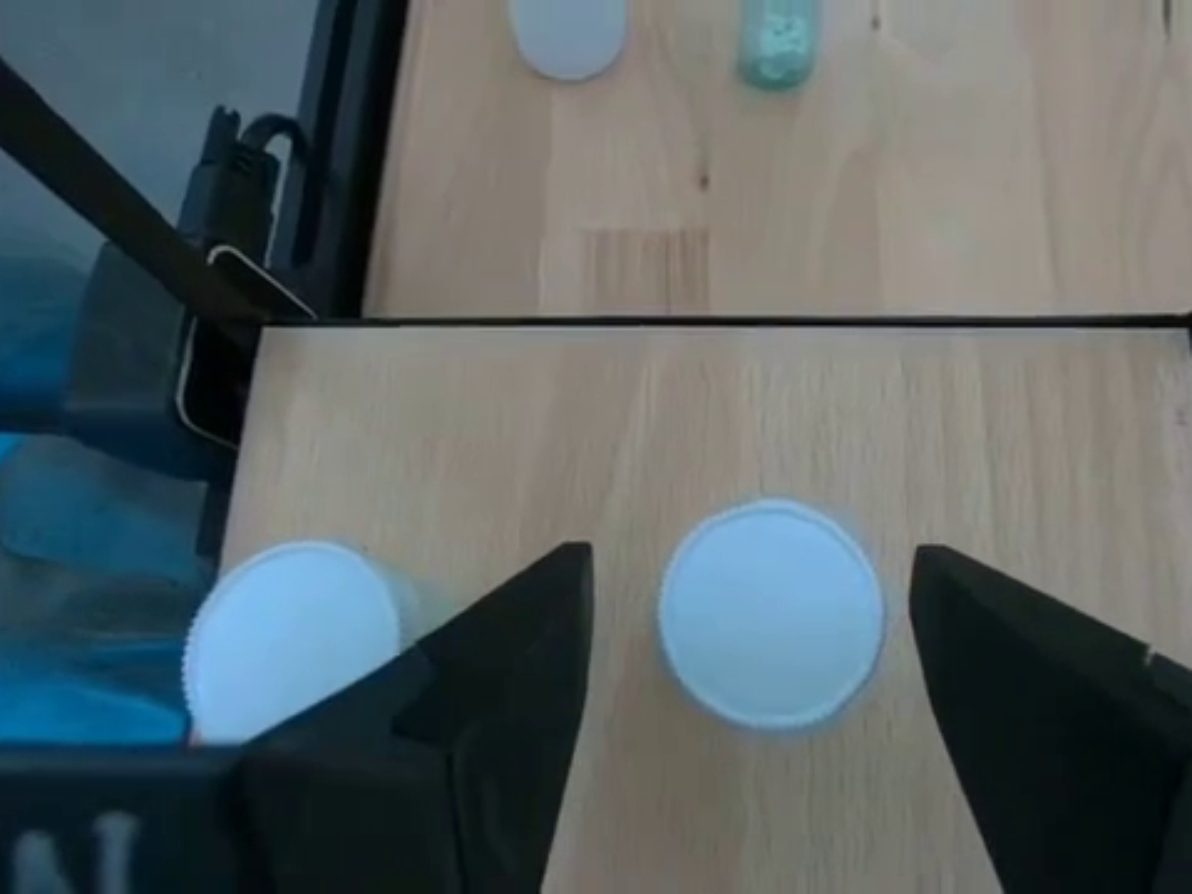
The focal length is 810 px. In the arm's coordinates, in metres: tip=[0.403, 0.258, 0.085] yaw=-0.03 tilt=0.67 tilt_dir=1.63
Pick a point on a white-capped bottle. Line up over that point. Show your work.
White-capped bottle: pixel (771, 612)
Spot straight below the gripper: (753, 581)
Gap right in the image ≈ 0.001 m
Gap up in the image ≈ -0.005 m
Image right, in the arm's axes = (cos(yaw), sin(yaw)) = (cos(-0.03), sin(-0.03)) = (1.000, -0.030)
Image up, in the arm's axes = (-sin(yaw), cos(yaw)) = (0.030, 1.000)
Move = gap right × image right + gap up × image up = 0.001 × (1.000, -0.030) + (-0.005) × (0.030, 1.000) = (0.001, -0.005) m
Target = tip + move = (0.403, 0.258) + (0.001, -0.005) = (0.404, 0.253) m
Length of the move = √(0.001² + (-0.005)²) = 0.005 m
Lined up already (within 0.02 m)? 0.005 < 0.02, so yes
